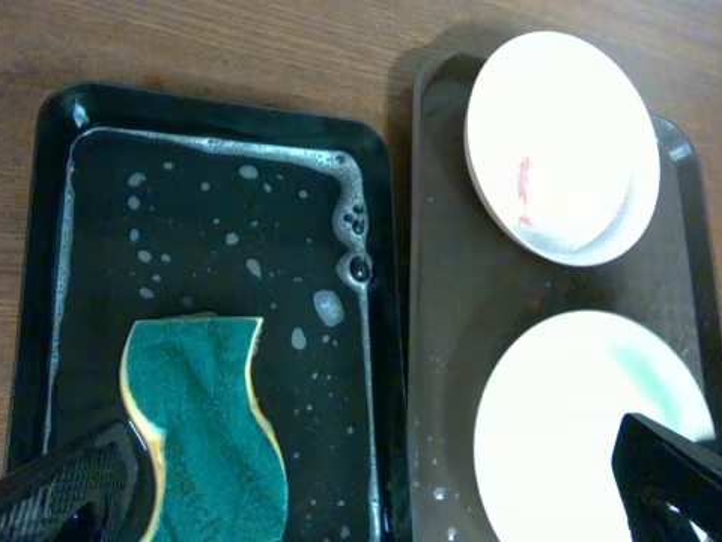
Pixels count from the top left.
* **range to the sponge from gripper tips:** 186 millimetres
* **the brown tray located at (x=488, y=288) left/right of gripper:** right
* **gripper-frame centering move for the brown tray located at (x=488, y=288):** 81 millimetres to the right; 96 millimetres down
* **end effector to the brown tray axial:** 246 millimetres
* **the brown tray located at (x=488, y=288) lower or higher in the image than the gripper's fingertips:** higher
